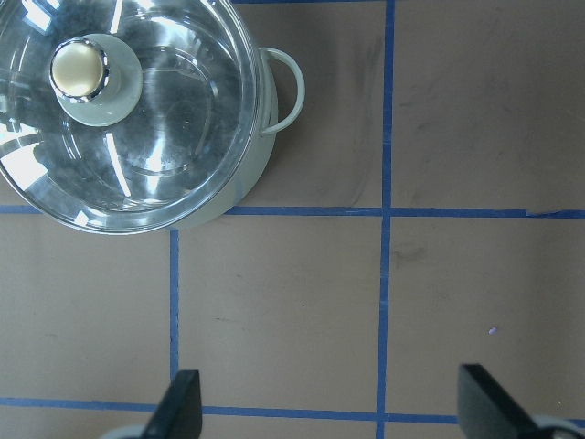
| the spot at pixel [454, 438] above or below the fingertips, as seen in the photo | below |
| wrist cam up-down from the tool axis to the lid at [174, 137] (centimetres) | 11.6 up |
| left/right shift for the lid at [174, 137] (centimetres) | 13.6 left |
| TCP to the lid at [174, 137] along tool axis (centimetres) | 28.4 |
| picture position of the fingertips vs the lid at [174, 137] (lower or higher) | lower |
